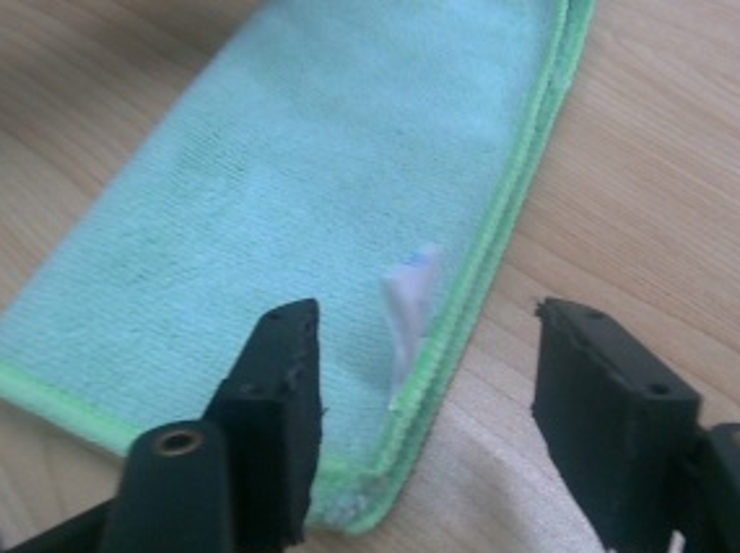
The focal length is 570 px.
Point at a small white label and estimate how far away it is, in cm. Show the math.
Pixel: (411, 281)
Edge pixels: (389, 319), (430, 323)
Apparent span = sqrt((430 - 389)^2 + (323 - 319)^2) = 41 px
Physical span ≈ 1.2 cm
Distance = focal length * physical span / apparent span = 570 * 1.2 / 41 = 16.7 cm
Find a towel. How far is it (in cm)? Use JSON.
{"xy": [341, 151], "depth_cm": 18.7}
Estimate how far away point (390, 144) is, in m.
0.188
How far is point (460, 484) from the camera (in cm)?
13.8
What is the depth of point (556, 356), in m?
0.094
